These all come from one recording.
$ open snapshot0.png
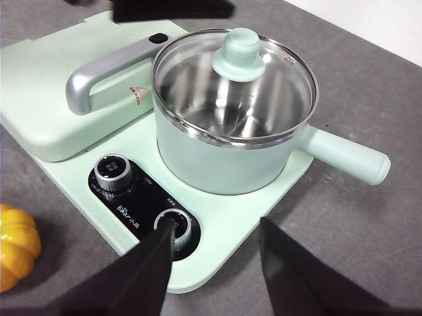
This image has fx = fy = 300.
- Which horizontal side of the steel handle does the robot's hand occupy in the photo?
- right
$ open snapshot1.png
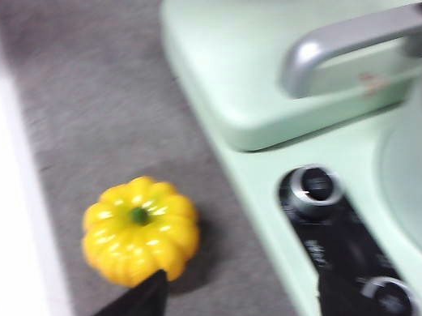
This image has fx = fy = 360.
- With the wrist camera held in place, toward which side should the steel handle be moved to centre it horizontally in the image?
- left
